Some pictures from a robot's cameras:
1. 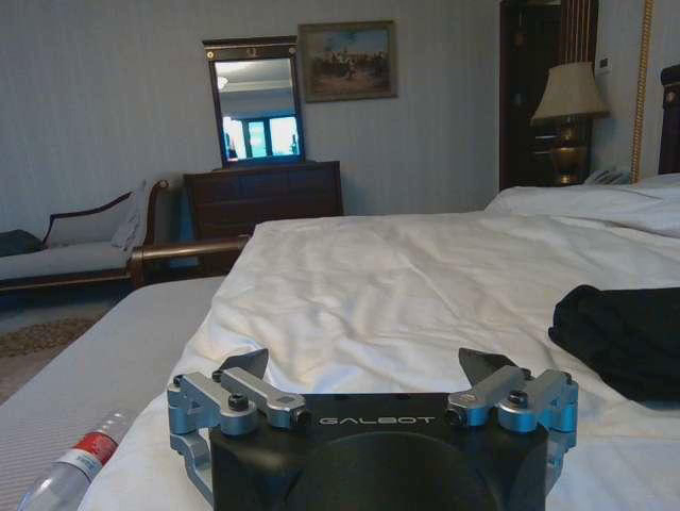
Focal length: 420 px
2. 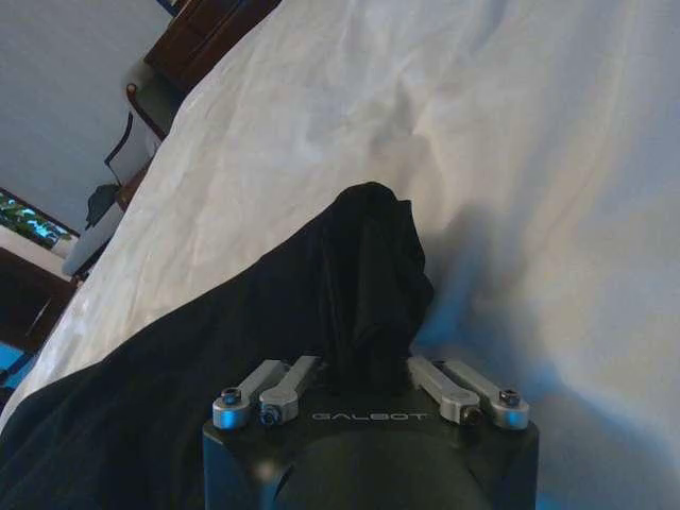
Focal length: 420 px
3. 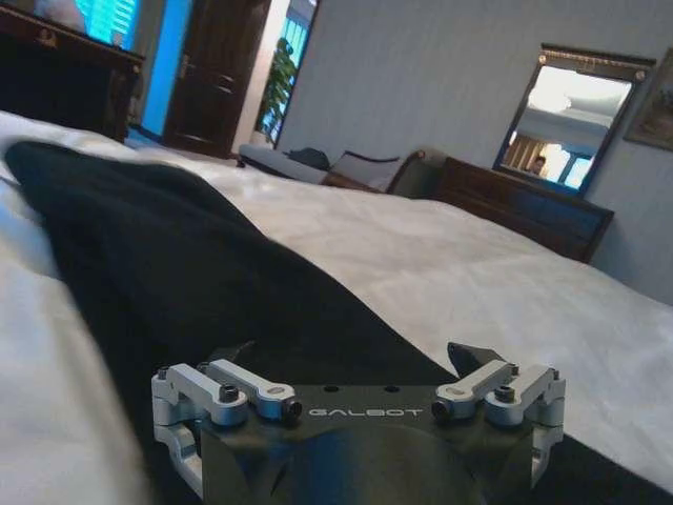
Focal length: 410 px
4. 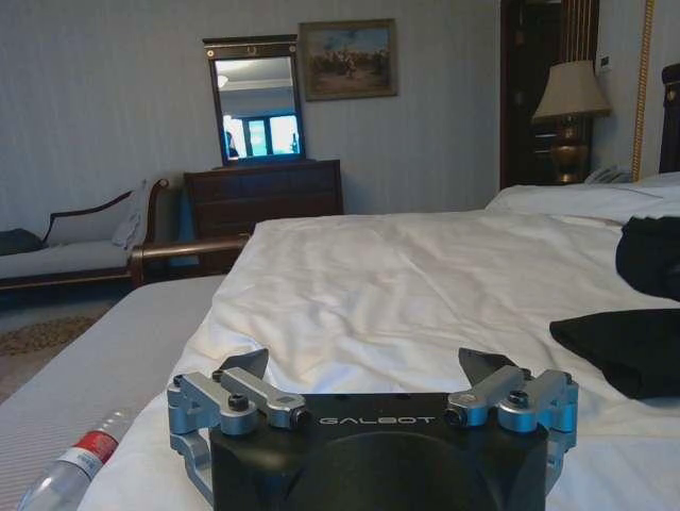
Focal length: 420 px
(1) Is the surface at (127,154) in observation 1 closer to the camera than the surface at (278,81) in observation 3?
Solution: yes
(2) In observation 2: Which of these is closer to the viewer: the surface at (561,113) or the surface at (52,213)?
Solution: the surface at (561,113)
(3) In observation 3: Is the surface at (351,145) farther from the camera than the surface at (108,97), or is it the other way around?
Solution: the surface at (351,145)
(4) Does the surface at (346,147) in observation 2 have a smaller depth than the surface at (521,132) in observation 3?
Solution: yes
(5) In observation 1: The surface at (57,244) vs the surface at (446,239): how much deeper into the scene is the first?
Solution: about 2.2 metres
